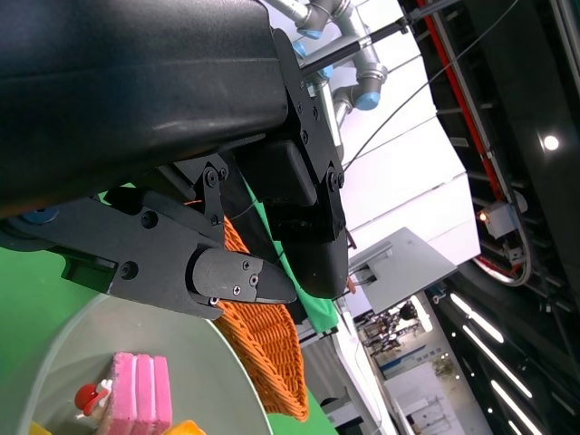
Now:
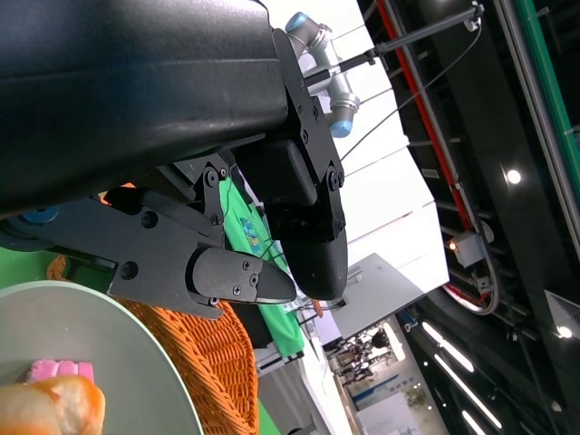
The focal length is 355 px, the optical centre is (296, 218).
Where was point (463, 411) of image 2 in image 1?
[492, 381]
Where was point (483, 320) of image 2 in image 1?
[514, 291]
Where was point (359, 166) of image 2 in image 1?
[389, 137]
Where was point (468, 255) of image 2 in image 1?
[500, 225]
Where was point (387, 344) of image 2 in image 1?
[415, 316]
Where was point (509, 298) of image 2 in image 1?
[543, 269]
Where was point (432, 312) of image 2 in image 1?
[461, 283]
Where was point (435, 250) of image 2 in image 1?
[466, 222]
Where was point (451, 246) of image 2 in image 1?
[482, 217]
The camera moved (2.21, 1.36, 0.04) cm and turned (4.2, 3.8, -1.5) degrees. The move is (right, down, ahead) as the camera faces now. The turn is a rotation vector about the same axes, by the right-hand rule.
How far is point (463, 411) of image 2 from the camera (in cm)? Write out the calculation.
Match in image 1: (492, 381)
Lens distortion: small
With the camera's turn undone = (492, 381) rotated by (-4.2, -3.8, 1.5) degrees = (464, 412)
Parallax in x = 464 - 463 = 1 px, too small to triangulate
Estimated depth ≈ 547.9 cm
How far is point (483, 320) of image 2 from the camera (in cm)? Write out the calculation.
Match in image 1: (514, 291)
Lens distortion: small
With the camera's turn undone = (514, 291) rotated by (-4.2, -3.8, 1.5) degrees = (484, 321)
Parallax in x = 484 - 483 = 1 px, too small to triangulate
Estimated depth ≈ 552.6 cm
